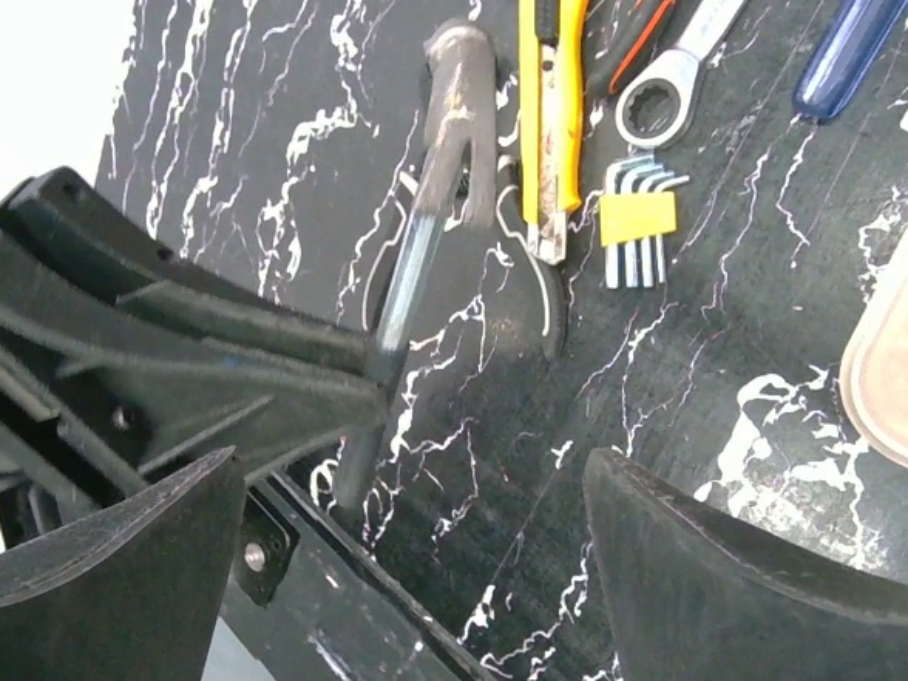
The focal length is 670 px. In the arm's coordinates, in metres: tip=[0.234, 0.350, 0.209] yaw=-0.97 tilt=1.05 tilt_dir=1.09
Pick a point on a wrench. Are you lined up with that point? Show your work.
Wrench: at (672, 73)
Going straight down, the gripper lands at: (682, 416)
Offset right in the picture: about 0.001 m
Offset up in the picture: about 0.147 m
Picture right, in the arm's axes = (cos(yaw), sin(yaw)) = (cos(-0.97), sin(-0.97)) = (0.565, -0.825)
Picture up, in the arm's axes = (-sin(yaw), cos(yaw)) = (0.825, 0.565)
Move = offset right * picture right + offset up * picture up = 0.001 * (0.565, -0.825) + 0.147 * (0.825, 0.565) = (0.122, 0.082) m
Goal = tip + move = (0.234, 0.350) + (0.122, 0.082) = (0.356, 0.432) m
Distance to move = sqrt(0.122^2 + 0.082^2) = 0.147 m
Lined up (within 0.02 m)? 0.147 >= 0.02, so no
